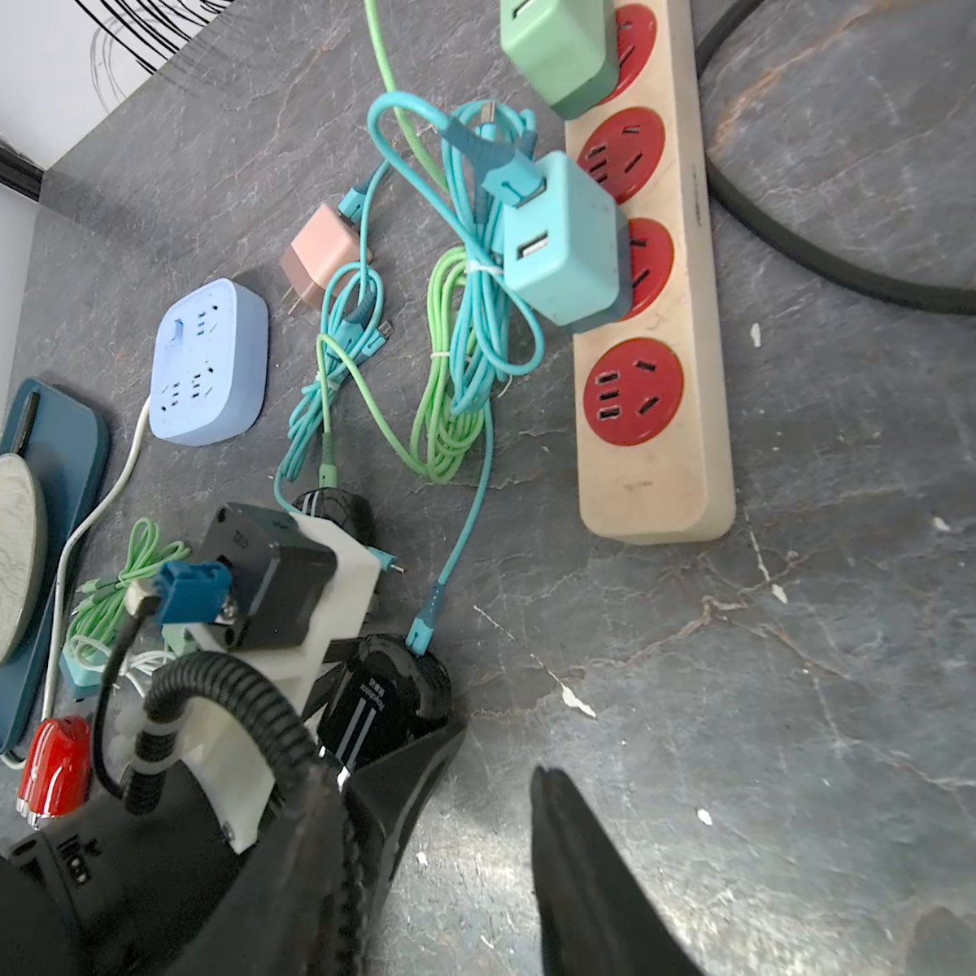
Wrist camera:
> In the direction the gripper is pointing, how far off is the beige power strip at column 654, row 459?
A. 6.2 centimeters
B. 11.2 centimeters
B
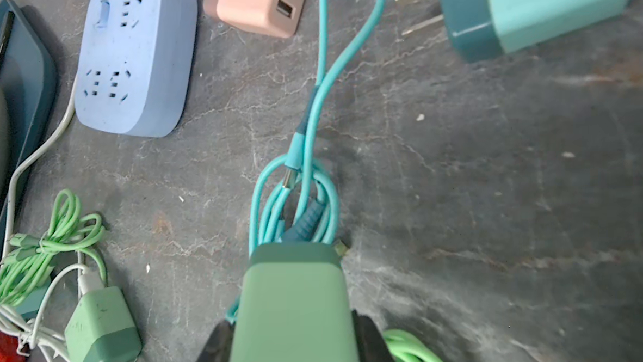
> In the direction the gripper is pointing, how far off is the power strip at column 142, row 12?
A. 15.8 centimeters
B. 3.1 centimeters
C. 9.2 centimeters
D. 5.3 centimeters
A
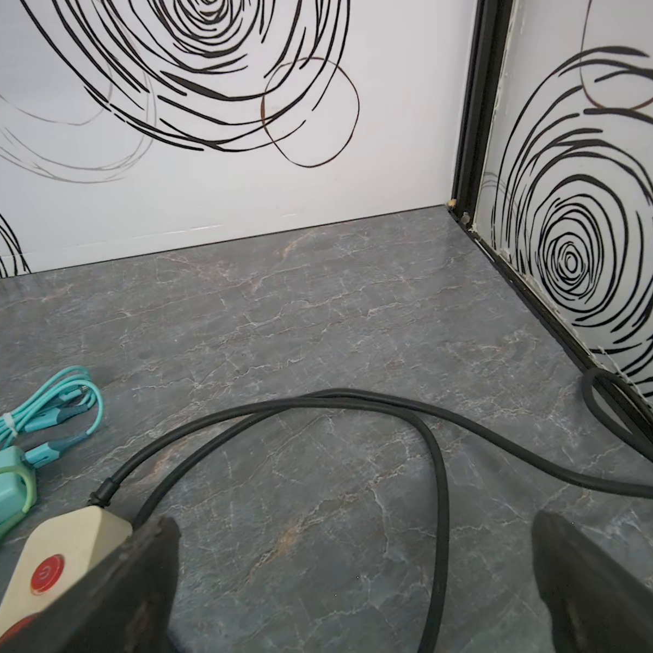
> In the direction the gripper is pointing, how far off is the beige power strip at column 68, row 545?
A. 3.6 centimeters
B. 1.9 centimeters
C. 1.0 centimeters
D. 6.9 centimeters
D
